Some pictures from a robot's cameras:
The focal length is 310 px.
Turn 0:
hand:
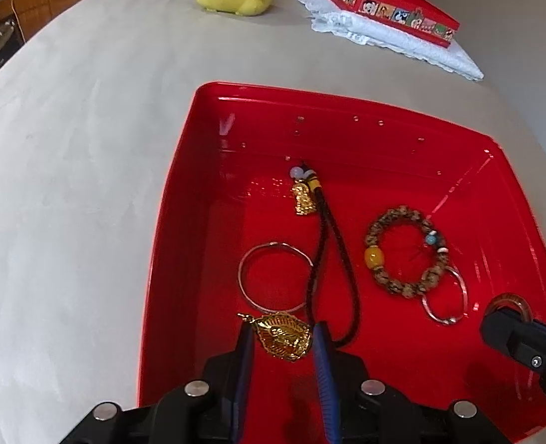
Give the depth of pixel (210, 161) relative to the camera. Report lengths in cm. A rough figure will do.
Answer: Approximately 22 centimetres.
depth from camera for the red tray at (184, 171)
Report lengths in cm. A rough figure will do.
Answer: Close to 16 centimetres.
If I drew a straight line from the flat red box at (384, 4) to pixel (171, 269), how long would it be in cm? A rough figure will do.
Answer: That's roughly 54 centimetres.
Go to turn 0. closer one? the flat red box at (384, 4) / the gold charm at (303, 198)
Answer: It looks like the gold charm is nearer.
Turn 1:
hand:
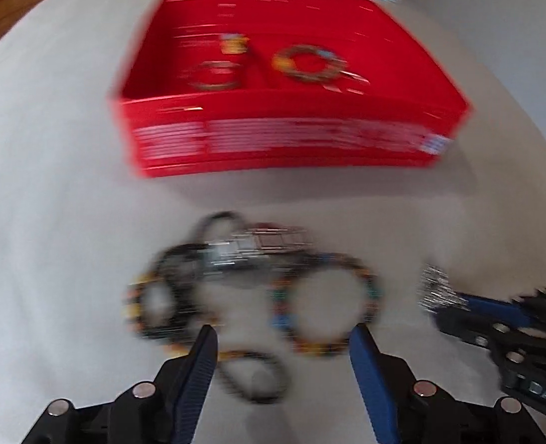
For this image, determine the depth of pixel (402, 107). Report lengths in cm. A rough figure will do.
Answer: Depth: 18 centimetres.
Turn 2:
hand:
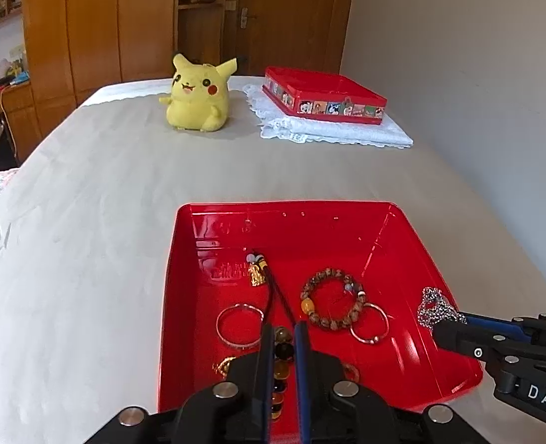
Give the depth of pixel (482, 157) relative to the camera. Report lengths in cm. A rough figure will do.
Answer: Roughly 106 centimetres.
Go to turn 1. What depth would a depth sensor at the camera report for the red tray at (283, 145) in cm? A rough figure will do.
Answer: 20 centimetres from the camera.
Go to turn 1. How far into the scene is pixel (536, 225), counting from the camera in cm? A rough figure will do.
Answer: The depth is 23 centimetres.
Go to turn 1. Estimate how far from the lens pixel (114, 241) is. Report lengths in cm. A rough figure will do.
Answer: About 17 centimetres from the camera.
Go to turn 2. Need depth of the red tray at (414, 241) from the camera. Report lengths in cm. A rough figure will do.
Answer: Roughly 30 centimetres.
